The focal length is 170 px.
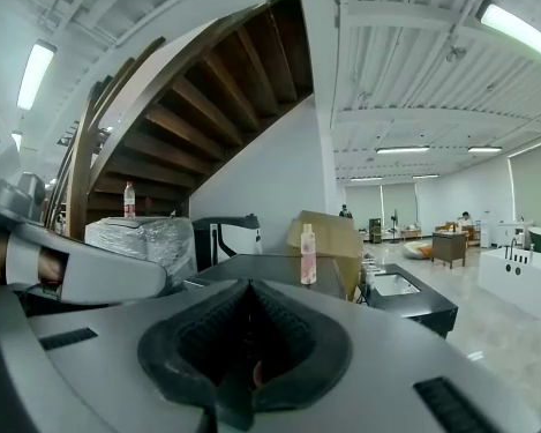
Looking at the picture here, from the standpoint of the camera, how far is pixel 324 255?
1.19 meters

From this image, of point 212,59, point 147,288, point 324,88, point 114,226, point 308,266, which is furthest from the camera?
point 324,88

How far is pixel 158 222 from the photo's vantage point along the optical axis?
33.39 inches

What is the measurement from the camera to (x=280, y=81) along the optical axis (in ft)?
4.65

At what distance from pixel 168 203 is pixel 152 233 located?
1490mm

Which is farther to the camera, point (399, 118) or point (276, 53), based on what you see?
point (399, 118)

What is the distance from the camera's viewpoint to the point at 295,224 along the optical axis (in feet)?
4.59

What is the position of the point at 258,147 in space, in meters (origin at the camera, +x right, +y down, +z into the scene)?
(-0.127, -0.818, 1.958)

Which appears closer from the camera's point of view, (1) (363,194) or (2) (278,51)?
(2) (278,51)

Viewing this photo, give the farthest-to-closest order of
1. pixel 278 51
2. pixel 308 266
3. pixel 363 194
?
pixel 363 194 > pixel 278 51 > pixel 308 266

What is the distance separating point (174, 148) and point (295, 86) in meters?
1.51

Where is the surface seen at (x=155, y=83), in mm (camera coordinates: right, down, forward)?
(-729, -841, 780)

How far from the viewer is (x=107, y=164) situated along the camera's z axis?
0.95 m

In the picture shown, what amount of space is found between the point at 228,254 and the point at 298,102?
180.9 centimetres

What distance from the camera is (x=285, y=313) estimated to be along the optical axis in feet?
0.26

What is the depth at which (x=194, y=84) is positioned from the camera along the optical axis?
1.01m

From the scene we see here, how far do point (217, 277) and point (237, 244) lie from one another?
838 mm

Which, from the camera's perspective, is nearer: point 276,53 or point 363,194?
point 276,53

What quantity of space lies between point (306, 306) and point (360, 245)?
1317mm

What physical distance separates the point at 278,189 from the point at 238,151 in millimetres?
680

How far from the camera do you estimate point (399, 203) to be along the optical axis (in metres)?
4.57

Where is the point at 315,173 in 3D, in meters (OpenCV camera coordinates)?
(0.506, -0.466, 1.890)

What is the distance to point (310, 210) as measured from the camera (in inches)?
75.31
